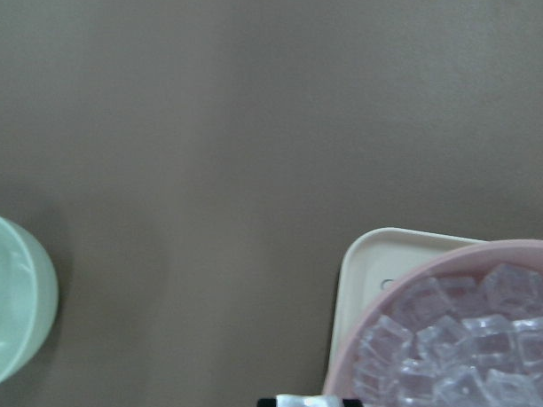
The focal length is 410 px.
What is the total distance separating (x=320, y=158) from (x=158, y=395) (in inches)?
8.77

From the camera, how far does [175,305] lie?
325 mm

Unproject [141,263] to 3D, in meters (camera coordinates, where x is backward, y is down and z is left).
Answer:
(-0.335, 0.049, 0.106)

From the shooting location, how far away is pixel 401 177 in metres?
0.310

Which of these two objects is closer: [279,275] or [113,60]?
[279,275]

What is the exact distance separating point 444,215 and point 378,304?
0.120m

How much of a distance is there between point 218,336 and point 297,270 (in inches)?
3.10

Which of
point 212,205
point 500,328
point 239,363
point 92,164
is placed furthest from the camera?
point 92,164

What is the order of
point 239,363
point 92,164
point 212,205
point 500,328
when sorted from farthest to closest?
point 92,164, point 212,205, point 239,363, point 500,328

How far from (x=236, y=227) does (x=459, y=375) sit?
18.2cm

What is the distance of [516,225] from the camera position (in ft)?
0.954

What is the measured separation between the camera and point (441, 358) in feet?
0.757

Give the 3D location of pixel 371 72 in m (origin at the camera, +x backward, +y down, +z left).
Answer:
(-0.325, -0.105, -0.080)

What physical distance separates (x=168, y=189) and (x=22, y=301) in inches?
6.03

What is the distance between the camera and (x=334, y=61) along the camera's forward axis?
33.2cm

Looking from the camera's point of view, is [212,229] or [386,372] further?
[212,229]

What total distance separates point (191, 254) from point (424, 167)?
193 mm

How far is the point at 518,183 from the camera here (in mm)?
295

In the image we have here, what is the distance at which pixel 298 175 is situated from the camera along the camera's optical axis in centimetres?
32.4

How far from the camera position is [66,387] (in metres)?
0.331

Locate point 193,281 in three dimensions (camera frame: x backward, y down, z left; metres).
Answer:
(-0.326, 0.062, 0.061)

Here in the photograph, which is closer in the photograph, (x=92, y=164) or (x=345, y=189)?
(x=345, y=189)

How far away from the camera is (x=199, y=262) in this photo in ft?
1.073
